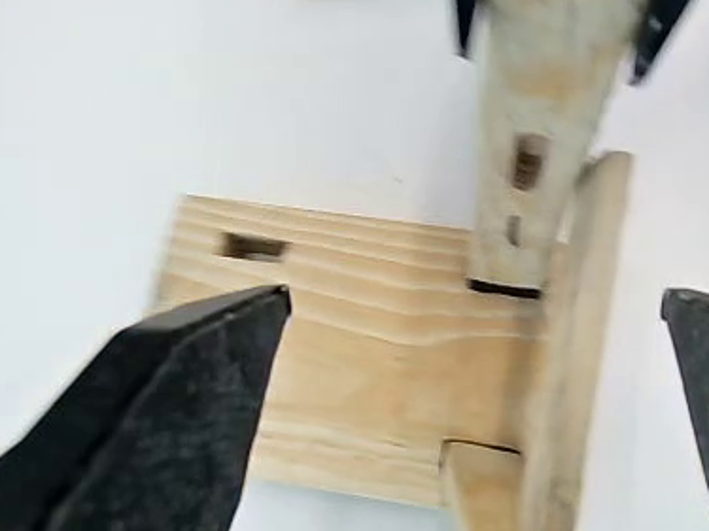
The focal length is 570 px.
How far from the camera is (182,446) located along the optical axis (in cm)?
7.2

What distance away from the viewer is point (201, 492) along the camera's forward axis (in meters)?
0.076

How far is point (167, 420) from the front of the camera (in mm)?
70

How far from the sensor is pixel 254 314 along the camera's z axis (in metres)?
0.091

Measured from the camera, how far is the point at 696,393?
8.2cm

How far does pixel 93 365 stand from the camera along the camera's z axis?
73mm
